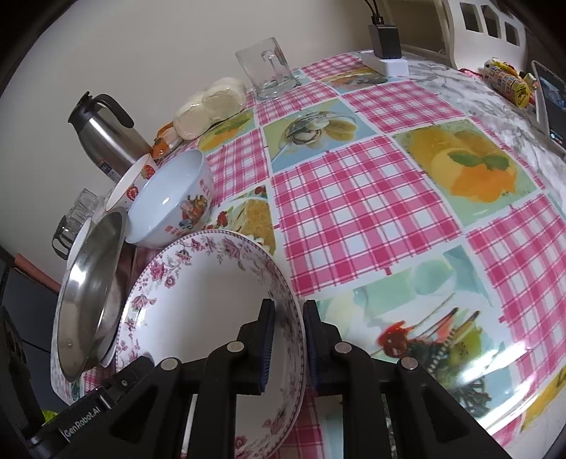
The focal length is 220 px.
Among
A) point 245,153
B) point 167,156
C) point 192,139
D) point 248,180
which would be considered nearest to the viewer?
point 248,180

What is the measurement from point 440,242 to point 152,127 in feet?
2.286

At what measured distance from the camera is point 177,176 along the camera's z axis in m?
0.217

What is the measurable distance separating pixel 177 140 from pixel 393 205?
1.444 feet

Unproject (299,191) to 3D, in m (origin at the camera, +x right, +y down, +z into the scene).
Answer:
(0.010, -0.049, 0.180)

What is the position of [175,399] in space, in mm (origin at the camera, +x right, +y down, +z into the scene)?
(-37, 50, 52)

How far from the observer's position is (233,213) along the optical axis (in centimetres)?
20.1

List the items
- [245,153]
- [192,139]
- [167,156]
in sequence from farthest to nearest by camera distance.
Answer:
[167,156] → [192,139] → [245,153]

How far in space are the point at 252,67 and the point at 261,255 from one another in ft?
1.215

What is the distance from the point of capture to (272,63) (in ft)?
0.898

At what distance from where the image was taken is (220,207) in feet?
0.704

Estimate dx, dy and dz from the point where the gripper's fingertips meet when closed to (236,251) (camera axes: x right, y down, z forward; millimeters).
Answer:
(-37, -35, 21)

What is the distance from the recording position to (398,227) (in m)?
0.131

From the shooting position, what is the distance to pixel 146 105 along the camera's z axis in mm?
411

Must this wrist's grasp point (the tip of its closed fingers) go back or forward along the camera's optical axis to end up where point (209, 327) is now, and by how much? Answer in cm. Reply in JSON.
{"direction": "forward", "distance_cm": 2.1}

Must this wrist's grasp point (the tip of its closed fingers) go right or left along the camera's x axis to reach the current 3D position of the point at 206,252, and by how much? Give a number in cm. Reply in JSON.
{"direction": "left", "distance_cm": 6.5}

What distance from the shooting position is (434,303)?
0.328 ft

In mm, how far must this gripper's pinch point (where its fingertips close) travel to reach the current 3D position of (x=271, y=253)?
48

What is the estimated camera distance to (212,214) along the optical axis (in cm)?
21.4

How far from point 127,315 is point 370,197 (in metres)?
0.235

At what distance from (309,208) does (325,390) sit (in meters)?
0.132

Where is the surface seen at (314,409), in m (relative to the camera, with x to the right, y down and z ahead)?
(0.015, 0.089, 0.096)

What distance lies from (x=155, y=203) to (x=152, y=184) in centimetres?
2.5

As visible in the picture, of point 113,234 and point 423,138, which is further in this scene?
point 113,234

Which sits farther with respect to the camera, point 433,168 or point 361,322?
point 433,168

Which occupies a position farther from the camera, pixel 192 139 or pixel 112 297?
pixel 192 139

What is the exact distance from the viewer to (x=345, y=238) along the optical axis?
0.469ft
